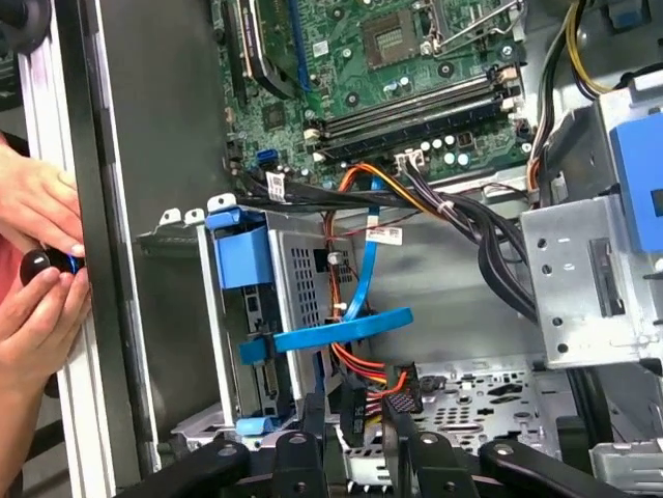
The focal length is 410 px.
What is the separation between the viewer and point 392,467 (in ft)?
0.433

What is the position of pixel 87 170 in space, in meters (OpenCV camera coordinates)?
(-0.133, -0.046, 0.225)

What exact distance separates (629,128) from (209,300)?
0.645ft

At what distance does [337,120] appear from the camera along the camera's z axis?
1.093 ft

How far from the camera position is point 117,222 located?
0.737 ft

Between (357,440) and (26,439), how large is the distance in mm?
556

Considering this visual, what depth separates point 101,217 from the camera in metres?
0.221

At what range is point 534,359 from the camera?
11.84 inches

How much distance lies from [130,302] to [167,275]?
5.6 cm

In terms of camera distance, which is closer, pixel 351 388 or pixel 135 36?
pixel 351 388

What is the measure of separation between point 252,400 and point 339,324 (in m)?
0.078

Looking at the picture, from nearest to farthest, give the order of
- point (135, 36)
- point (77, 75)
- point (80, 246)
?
point (77, 75) < point (135, 36) < point (80, 246)

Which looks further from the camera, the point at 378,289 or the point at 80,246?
the point at 80,246

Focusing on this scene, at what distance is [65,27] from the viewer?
0.231 metres

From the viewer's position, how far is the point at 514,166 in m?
0.299

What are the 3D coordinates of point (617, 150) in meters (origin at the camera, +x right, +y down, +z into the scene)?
(0.102, -0.036, 0.144)

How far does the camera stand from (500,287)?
0.651 feet
